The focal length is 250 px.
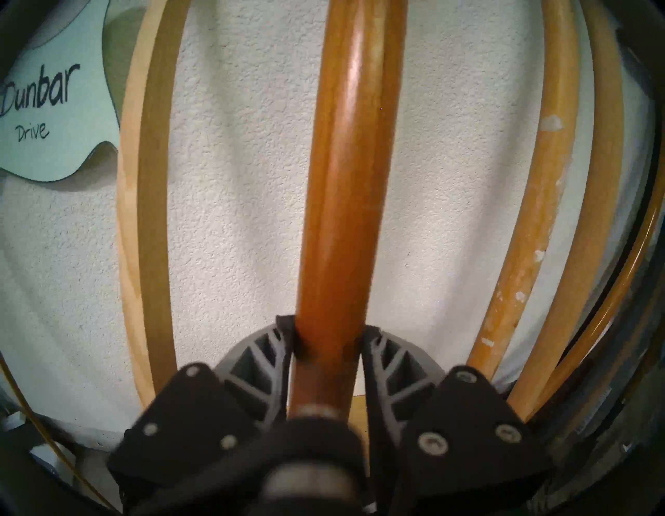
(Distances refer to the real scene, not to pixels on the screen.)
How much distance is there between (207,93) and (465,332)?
0.482 metres

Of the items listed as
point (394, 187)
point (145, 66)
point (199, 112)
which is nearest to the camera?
point (145, 66)

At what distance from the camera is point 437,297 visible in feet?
1.141

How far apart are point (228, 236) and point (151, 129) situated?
131mm

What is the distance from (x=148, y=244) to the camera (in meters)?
0.122

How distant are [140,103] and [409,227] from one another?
0.818ft

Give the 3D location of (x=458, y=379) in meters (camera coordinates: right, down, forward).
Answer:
(0.041, 0.039, 0.076)

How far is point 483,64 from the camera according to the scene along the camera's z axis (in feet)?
0.627

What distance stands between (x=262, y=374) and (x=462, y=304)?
0.361 meters

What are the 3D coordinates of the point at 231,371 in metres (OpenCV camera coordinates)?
(-0.034, 0.040, 0.084)

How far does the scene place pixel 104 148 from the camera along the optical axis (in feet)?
0.560

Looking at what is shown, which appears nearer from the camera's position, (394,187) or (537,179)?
(537,179)

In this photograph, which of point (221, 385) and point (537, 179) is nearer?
point (221, 385)

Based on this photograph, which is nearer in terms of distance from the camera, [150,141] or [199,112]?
[150,141]

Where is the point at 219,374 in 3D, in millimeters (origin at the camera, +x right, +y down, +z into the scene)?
(-38, 40, 81)

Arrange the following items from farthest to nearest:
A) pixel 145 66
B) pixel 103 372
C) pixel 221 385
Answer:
pixel 103 372
pixel 145 66
pixel 221 385

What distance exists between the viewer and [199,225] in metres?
0.224

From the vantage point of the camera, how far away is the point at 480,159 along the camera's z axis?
9.60 inches

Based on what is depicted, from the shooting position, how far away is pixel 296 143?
20.4 cm

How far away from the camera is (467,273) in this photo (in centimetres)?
33.5

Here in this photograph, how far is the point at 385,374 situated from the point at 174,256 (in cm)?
23.2

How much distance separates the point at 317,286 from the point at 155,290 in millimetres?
92

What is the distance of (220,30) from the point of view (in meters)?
0.148
